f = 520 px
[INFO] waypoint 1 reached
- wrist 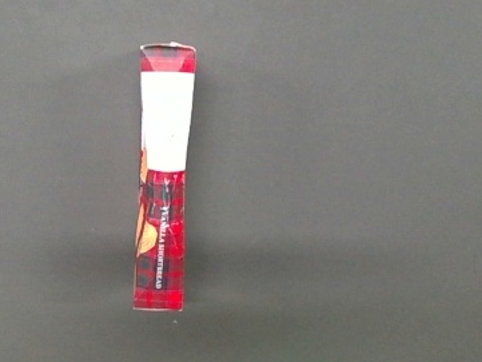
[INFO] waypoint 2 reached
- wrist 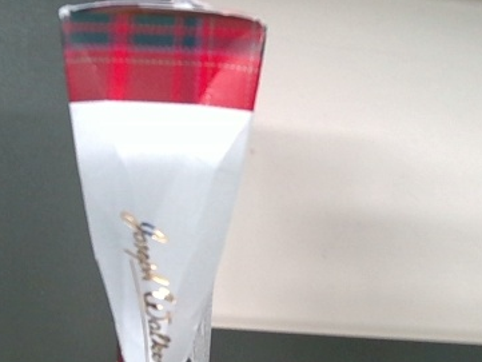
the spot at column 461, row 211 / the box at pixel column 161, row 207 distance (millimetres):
355
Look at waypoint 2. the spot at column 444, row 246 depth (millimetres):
419
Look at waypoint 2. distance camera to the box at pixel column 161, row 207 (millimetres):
116
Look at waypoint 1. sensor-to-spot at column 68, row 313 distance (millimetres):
519
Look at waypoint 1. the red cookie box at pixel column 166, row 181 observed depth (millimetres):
396
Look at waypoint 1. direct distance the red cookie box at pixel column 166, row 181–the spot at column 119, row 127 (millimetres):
119
